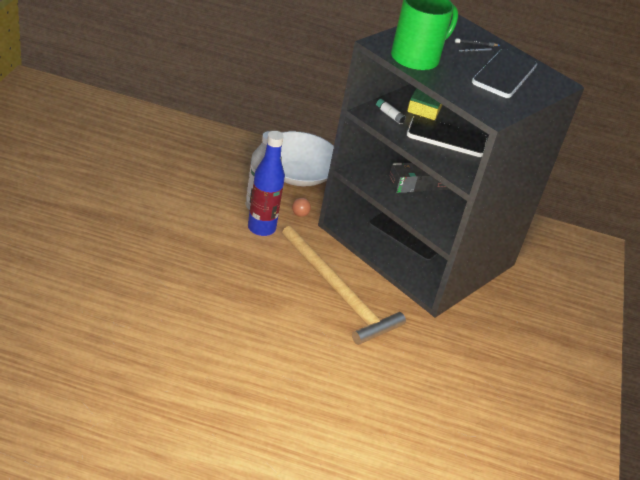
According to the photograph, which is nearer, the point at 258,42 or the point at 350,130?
the point at 350,130

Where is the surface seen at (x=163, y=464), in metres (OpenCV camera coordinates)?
(-0.246, 0.354, 1.477)

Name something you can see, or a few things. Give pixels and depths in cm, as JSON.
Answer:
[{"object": "battery", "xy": [390, 111], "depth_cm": 177.5}]

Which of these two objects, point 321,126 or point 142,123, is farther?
point 321,126

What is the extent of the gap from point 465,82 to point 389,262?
0.430 m

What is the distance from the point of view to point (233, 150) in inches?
83.96

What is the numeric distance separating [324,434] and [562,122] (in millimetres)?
710

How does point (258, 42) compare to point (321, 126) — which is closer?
point (321, 126)

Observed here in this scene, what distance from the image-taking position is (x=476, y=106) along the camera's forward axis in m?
1.589

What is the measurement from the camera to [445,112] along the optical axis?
6.005 ft

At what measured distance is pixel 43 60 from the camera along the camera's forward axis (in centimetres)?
357.5

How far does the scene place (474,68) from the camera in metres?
1.687

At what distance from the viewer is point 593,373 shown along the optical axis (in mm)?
1776

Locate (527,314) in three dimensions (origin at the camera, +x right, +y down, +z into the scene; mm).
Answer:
(414, 149, 1872)

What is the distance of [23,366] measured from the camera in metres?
1.579

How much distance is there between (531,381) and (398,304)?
0.291 meters

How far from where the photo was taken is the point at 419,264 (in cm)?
191.5

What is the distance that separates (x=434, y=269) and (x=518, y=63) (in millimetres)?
450
